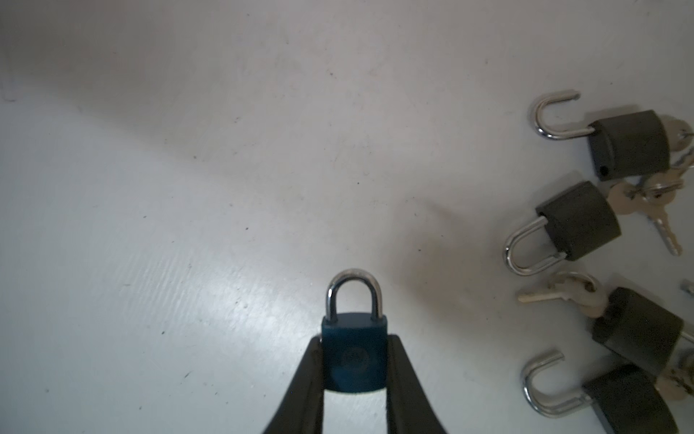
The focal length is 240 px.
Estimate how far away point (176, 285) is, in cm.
16.4
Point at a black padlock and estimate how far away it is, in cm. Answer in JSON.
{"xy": [630, 139], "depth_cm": 12.9}
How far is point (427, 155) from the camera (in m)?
0.15
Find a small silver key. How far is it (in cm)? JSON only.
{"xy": [574, 286], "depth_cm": 13.5}
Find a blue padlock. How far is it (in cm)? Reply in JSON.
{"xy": [355, 332], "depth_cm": 8.5}
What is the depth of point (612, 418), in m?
0.13
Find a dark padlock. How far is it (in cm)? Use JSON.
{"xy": [577, 217], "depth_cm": 13.1}
